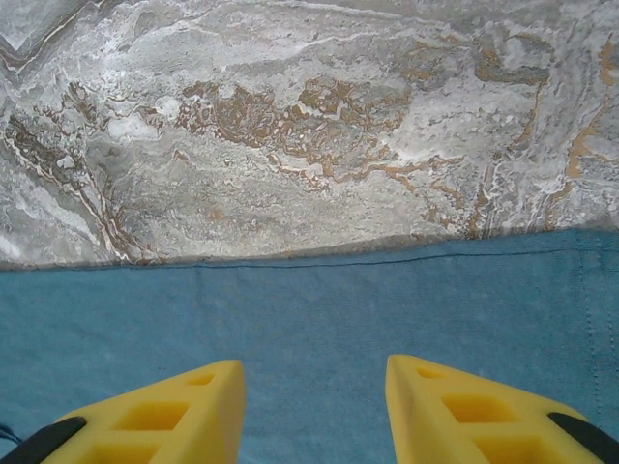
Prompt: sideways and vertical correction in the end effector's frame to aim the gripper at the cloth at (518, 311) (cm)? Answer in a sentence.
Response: Move 8.2 centimeters to the right and 2.1 centimeters down.

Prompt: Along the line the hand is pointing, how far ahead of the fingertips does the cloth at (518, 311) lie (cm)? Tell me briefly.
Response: 5.2 centimeters ahead.

